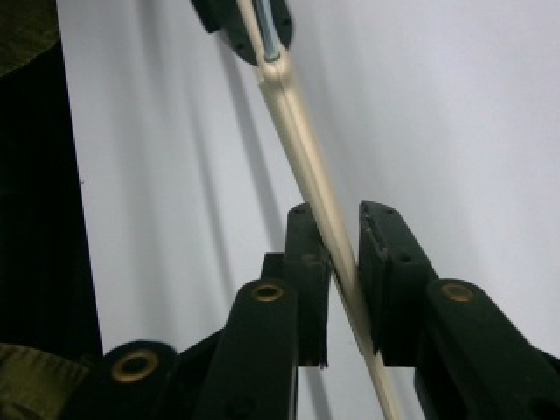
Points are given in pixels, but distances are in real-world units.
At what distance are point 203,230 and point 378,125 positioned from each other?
0.127 metres

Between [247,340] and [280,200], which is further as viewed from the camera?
[280,200]

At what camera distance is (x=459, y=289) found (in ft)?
0.237

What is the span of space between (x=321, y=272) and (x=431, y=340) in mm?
25

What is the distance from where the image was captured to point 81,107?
23.5 centimetres

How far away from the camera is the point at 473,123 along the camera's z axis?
244 millimetres

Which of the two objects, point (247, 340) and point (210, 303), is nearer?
point (247, 340)

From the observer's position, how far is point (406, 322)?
3.10 inches

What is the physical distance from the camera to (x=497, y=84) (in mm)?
249

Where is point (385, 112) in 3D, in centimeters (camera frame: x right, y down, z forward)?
(6.9, -6.3, 24.2)

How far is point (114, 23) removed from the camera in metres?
0.243

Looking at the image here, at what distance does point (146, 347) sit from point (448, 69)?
25.8cm

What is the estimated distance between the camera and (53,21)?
0.851 ft

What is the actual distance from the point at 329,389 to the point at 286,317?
0.171 meters

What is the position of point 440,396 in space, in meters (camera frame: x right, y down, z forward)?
(0.029, 0.034, 0.067)

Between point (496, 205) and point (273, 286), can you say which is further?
point (496, 205)

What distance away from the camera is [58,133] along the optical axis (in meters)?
0.271

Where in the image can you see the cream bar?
[305,149]
